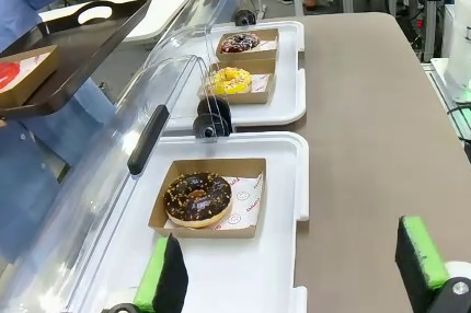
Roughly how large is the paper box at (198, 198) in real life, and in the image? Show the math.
Actual size ≈ 14.6 cm
Edge pixels: (157, 198), (264, 198)
Apparent size = 264 - 157 = 107 px
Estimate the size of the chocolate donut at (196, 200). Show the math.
Actual size ≈ 8.8 cm
Edge pixels: (164, 200), (230, 200)
Apparent size = 230 - 164 = 66 px
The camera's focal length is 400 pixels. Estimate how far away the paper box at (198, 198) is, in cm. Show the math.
Distance from the camera = focal length * actual size / apparent size = 400 * 14.6 / 107 = 54.6 cm
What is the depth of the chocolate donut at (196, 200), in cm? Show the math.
Distance from the camera = focal length * actual size / apparent size = 400 * 8.8 / 66 = 53.3 cm
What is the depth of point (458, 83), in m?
0.949
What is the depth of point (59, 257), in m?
0.283
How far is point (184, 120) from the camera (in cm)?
69.5
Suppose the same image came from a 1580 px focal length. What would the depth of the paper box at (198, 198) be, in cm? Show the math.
Distance from the camera = focal length * actual size / apparent size = 1580 * 14.6 / 107 = 215.6 cm
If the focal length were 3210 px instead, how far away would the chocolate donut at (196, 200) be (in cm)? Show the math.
Distance from the camera = focal length * actual size / apparent size = 3210 * 8.8 / 66 = 428.0 cm
